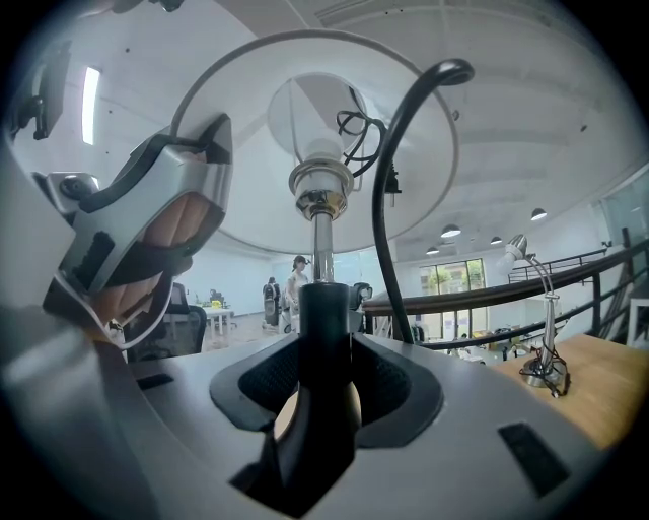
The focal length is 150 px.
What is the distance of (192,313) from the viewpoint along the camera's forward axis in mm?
675

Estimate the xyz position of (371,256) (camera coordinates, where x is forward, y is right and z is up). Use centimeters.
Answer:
(552.4, 174.0, 9.5)

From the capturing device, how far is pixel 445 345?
550 mm

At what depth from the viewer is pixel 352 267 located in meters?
5.67

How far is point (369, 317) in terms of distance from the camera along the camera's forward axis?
0.73m

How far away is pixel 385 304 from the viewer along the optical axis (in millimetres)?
695

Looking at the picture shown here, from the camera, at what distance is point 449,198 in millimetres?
3718

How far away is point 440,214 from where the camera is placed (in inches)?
174.80

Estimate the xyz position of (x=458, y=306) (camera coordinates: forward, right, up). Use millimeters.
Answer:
(542, 602, -212)

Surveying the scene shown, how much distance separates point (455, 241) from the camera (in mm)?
5118

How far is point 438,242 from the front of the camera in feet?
18.01
